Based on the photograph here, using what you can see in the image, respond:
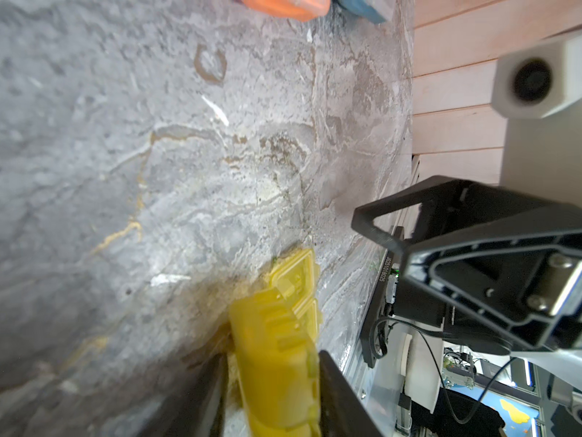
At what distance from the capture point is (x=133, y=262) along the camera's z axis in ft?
0.206

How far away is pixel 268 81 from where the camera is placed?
0.105 meters

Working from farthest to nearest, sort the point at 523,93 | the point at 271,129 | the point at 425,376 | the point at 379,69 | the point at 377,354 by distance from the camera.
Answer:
the point at 425,376 > the point at 377,354 > the point at 379,69 > the point at 523,93 > the point at 271,129

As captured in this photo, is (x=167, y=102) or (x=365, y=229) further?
(x=365, y=229)

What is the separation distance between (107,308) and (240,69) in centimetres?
8.5

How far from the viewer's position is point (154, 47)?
0.208ft

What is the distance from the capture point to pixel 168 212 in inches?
2.76

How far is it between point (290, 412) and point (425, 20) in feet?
1.826

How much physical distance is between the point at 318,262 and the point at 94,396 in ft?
0.417

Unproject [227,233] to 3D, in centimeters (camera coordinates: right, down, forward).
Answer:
(-2.5, 0.5, 9.1)

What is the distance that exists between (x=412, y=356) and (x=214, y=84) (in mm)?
708

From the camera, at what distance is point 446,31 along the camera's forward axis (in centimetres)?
43.1

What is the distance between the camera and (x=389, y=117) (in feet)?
0.968

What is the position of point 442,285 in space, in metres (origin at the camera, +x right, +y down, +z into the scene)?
(0.078, 0.033, 0.133)

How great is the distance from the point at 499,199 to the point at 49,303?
21.0cm

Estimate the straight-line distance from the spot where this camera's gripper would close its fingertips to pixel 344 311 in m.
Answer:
0.139

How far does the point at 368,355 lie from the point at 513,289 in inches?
7.69

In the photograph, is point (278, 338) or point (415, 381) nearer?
point (278, 338)

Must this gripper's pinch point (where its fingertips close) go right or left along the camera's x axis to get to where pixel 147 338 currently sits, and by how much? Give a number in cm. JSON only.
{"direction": "left", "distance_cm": 3.4}

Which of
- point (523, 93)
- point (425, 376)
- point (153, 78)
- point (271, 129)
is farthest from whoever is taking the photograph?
point (425, 376)

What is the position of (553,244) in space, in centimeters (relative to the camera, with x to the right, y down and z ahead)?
(11.5, 1.1, 11.8)

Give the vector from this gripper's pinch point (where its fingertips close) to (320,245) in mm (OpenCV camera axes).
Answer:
(27, -35, 70)

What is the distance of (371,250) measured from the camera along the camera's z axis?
0.925ft

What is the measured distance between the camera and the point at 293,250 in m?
0.135

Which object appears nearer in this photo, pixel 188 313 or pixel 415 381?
pixel 188 313

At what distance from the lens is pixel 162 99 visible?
0.217 feet

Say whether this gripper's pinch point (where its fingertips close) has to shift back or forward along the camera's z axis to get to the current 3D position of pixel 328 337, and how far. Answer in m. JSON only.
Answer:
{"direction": "forward", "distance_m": 0.098}
